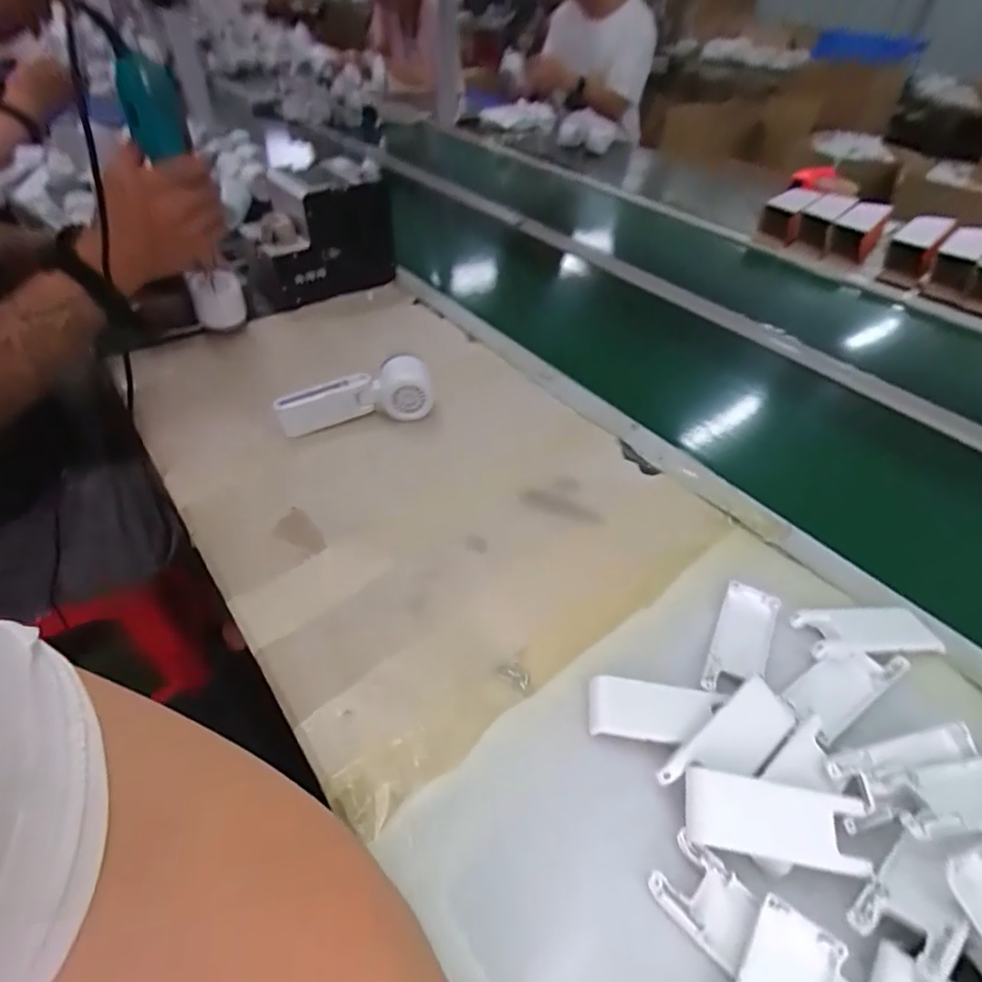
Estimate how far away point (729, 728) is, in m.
0.336
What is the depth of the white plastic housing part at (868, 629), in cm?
41.2
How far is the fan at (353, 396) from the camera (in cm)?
58.5
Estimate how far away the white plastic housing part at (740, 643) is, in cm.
40.6
